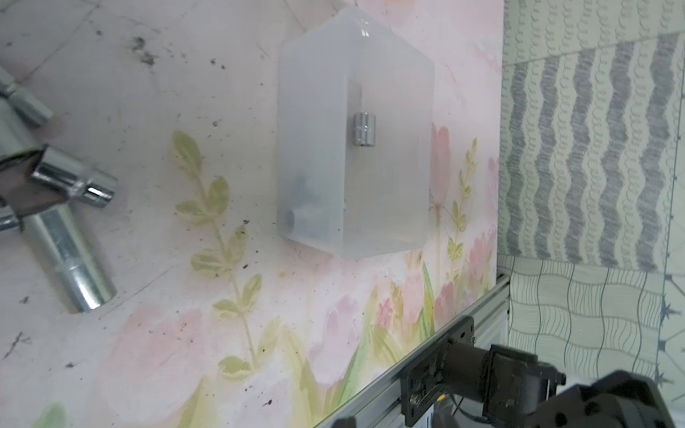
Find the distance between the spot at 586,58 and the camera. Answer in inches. Roughly 23.1 inches.
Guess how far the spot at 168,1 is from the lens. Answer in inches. Maybe 8.6 inches.
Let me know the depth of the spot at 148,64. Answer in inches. The depth is 8.4 inches.
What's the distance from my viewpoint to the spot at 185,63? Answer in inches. Close to 8.9 inches.
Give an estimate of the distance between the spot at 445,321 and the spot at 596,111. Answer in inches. 17.2 inches
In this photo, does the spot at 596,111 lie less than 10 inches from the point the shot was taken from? no
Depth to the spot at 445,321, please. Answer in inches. Maybe 19.6 inches.
